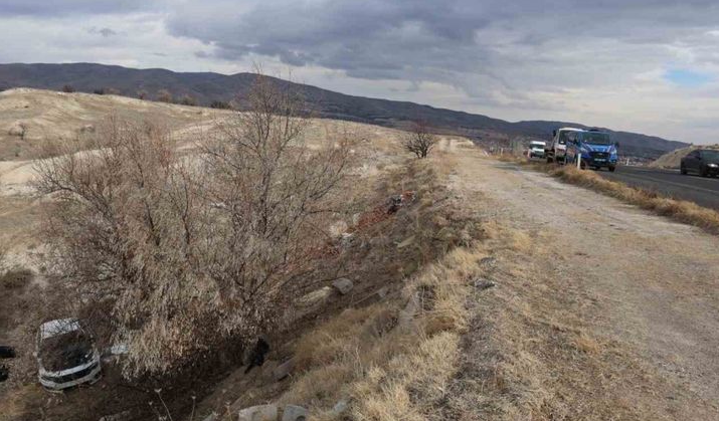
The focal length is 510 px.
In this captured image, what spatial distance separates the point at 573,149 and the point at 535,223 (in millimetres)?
17734

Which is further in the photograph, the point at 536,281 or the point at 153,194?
the point at 153,194

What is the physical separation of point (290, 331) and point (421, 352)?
7.27 metres

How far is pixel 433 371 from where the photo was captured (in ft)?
16.4

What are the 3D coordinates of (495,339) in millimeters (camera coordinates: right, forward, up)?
(1491, 5637, -1414)

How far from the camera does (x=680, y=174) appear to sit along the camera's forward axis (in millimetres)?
29095

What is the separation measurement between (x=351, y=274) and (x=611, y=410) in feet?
33.7

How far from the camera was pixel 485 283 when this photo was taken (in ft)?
24.9

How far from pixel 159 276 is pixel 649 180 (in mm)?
21638

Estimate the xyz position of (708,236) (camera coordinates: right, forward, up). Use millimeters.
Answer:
(7419, 10943, -553)

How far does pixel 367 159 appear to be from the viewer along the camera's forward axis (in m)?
34.4

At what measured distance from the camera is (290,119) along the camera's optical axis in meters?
12.7

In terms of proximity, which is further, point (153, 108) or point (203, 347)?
point (153, 108)

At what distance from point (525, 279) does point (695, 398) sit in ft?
10.9

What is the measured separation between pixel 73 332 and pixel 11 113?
50998 millimetres

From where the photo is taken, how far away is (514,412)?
4.27 meters

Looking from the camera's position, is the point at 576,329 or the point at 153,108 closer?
the point at 576,329

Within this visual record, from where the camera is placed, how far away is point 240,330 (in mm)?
11183

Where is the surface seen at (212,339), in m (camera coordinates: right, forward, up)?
(-3.29, 11.38, -2.88)

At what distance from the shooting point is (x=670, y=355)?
213 inches

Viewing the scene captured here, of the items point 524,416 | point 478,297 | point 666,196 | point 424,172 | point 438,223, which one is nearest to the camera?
point 524,416

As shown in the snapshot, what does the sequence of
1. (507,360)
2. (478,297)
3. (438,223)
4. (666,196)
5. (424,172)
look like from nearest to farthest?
(507,360) < (478,297) < (438,223) < (666,196) < (424,172)

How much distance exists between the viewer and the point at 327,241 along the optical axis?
15121 millimetres
